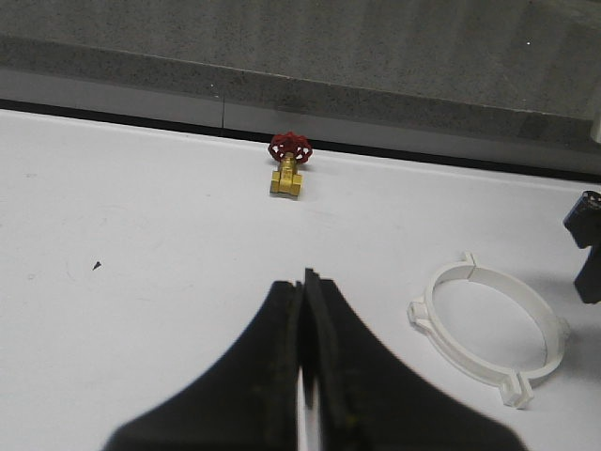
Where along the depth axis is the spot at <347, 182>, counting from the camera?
55.9 cm.

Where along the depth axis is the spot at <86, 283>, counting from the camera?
39.5 cm.

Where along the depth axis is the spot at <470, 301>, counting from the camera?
44.7 cm.

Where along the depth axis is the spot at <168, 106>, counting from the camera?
56.7 cm.

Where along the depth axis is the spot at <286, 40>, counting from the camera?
61.4 cm.

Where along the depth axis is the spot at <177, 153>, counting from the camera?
55.1 cm.

